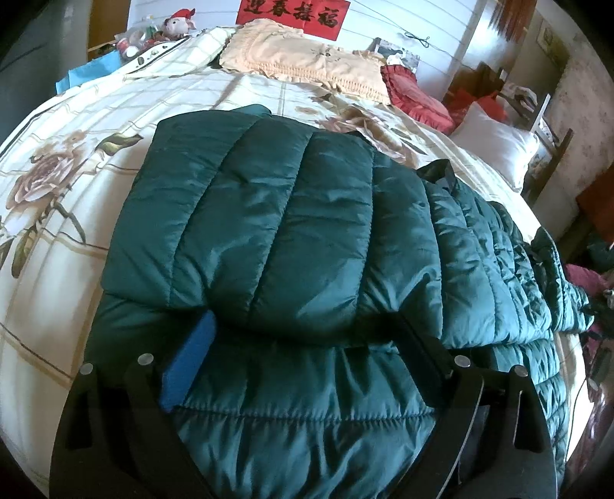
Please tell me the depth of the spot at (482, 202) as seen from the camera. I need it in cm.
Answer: Depth: 25cm.
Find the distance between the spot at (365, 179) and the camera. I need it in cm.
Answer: Maybe 15cm.
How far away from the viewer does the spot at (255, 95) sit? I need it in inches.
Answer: About 14in from the camera.
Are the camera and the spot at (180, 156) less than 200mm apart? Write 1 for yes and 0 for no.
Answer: 1
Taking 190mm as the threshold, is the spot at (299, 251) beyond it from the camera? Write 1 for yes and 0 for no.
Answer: 0
